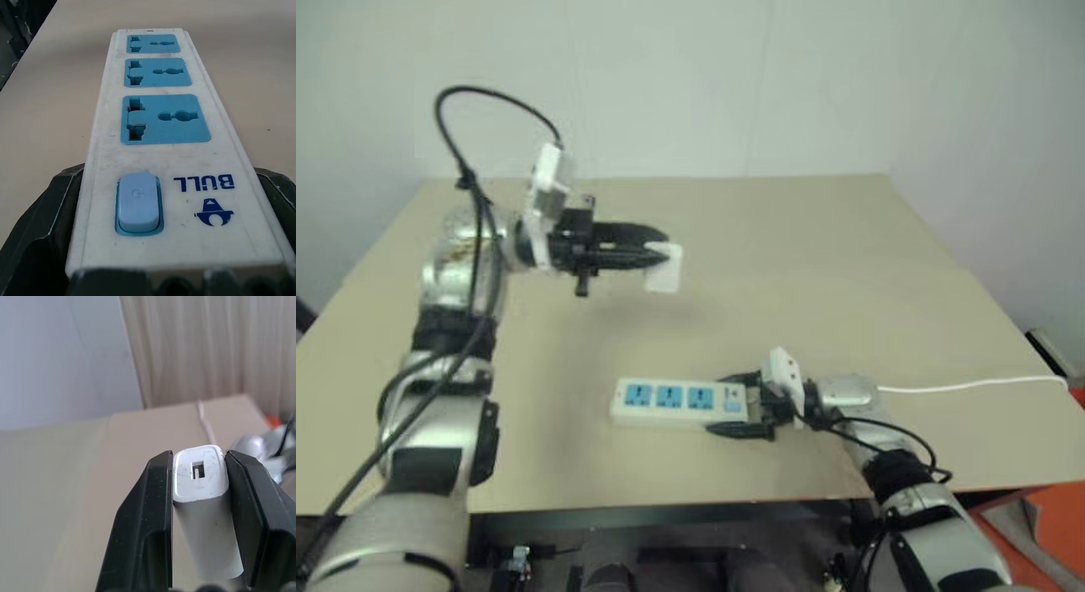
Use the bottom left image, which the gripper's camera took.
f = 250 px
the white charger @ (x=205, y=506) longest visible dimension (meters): 0.054
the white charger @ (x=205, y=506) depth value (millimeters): 82
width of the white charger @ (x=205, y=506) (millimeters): 18
